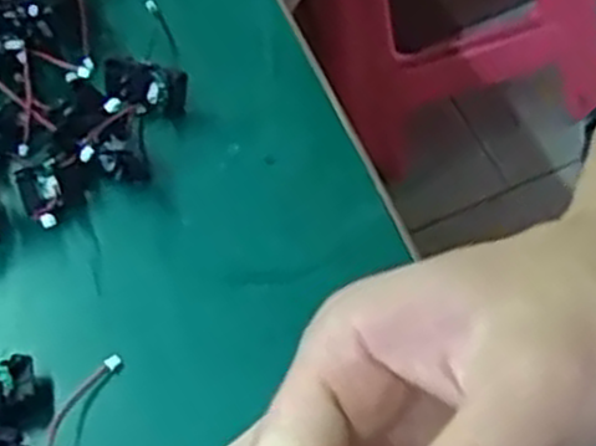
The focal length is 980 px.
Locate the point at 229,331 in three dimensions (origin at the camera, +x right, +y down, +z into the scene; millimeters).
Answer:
(-25, 40, 370)

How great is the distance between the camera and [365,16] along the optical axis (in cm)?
115.0

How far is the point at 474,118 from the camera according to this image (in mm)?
1331

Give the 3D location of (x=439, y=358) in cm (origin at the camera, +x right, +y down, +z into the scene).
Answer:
(3.3, 3.1, 22.6)

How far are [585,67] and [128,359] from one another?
969 mm

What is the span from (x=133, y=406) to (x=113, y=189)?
0.10 m

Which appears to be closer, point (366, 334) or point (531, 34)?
point (366, 334)

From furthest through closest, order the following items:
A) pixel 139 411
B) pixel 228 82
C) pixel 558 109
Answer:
pixel 558 109 → pixel 228 82 → pixel 139 411

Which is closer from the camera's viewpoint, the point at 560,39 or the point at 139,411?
the point at 139,411

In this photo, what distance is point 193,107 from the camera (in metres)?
0.43

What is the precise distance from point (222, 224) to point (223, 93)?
0.237 ft

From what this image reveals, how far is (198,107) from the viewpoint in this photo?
0.43 m

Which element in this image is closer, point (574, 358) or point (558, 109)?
point (574, 358)

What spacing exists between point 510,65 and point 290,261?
869mm

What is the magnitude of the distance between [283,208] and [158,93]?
0.08m

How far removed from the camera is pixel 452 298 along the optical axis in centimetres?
23.1

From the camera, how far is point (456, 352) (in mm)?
226

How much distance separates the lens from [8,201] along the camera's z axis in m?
0.43

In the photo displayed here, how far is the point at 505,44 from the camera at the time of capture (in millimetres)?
1168

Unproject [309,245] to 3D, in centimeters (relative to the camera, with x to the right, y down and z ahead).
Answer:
(0.5, 0.9, 38.4)

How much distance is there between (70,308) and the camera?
0.39m

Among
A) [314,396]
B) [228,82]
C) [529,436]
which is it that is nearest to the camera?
[529,436]

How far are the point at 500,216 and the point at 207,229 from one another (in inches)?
33.86
